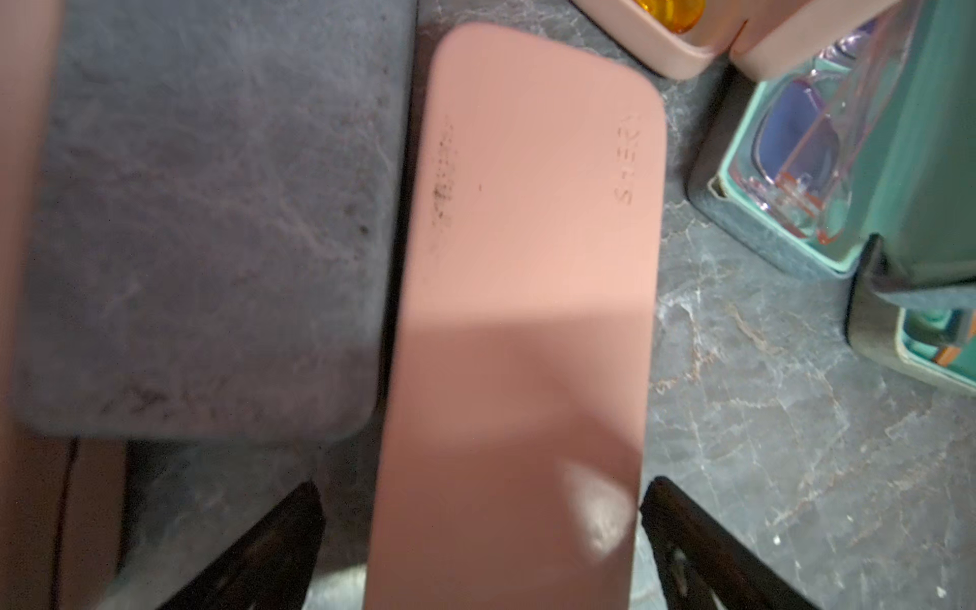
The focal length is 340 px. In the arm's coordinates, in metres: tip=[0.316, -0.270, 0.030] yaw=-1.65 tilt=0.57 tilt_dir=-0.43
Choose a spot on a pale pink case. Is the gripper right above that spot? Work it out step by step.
Pale pink case: at (506, 513)
Where the gripper would land: (484, 496)
Error right in the picture: about 0.002 m
Error up in the picture: about 0.001 m
Picture right, in the arm's axes = (cos(yaw), sin(yaw)) = (cos(-1.65), sin(-1.65)) = (-0.079, -0.997)
Picture up, in the arm's axes = (-sin(yaw), cos(yaw)) = (0.997, -0.079)
Move = error right * picture right + error up * picture up = 0.002 * (-0.079, -0.997) + 0.001 * (0.997, -0.079) = (0.001, -0.002) m
New position = tip + move = (0.316, -0.270) + (0.001, -0.002) = (0.317, -0.272) m
Length of the move = sqrt(0.001^2 + (-0.002)^2) = 0.002 m
Lined up (within 0.02 m)? 0.002 < 0.02, so yes
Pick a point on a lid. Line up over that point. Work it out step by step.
Lid: at (770, 34)
Where the gripper would land: (484, 496)
Error right in the picture: about 0.080 m
Error up in the picture: about 0.122 m
Picture right, in the arm's axes = (cos(yaw), sin(yaw)) = (cos(-1.65), sin(-1.65)) = (-0.079, -0.997)
Picture up, in the arm's axes = (-sin(yaw), cos(yaw)) = (0.997, -0.079)
Move = error right * picture right + error up * picture up = 0.080 * (-0.079, -0.997) + 0.122 * (0.997, -0.079) = (0.115, -0.089) m
New position = tip + move = (0.316, -0.270) + (0.115, -0.089) = (0.431, -0.359) m
Length of the move = sqrt(0.115^2 + (-0.089)^2) = 0.145 m
Lined up before the move (within 0.02 m)? 0.145 >= 0.02, so no
